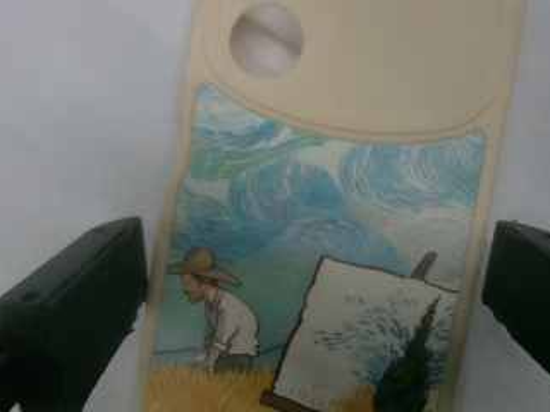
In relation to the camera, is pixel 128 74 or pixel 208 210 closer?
pixel 208 210

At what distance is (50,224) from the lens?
4.53 inches

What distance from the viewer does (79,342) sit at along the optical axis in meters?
0.063

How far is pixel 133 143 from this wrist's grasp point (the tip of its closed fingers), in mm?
59

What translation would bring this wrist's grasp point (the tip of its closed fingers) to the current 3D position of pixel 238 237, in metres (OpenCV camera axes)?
(-0.019, 0.001, -0.023)

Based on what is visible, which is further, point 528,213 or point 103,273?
point 528,213

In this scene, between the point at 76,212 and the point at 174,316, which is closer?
the point at 174,316

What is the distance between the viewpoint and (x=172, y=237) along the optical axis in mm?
83

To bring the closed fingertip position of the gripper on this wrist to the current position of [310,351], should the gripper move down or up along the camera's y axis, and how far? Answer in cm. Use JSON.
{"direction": "down", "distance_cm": 3.0}

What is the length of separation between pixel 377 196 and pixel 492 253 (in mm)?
30

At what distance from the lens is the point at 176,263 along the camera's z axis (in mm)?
83

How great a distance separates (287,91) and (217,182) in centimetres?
2.6

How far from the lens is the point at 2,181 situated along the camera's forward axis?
11.5cm

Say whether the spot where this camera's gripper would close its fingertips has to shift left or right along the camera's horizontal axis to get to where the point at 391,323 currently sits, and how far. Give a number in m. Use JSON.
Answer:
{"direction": "right", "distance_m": 0.019}

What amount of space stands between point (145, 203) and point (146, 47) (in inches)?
1.85

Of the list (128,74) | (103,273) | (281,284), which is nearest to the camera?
(103,273)

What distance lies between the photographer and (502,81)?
8.7cm

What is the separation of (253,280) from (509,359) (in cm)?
6.6

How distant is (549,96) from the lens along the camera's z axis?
0.107 m

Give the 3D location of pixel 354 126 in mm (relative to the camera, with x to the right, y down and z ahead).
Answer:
(18, -18, 83)

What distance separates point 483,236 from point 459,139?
24 mm

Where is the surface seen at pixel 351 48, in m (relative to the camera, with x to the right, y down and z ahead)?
(0.017, -0.036, 0.085)

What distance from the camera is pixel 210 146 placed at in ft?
0.272

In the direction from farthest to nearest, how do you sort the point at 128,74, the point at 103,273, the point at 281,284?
the point at 128,74, the point at 281,284, the point at 103,273

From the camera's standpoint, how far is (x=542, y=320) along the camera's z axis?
2.79 inches

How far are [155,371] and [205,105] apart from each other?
0.210 feet

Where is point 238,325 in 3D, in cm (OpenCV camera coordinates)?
(-0.9, 3.0, 9.4)
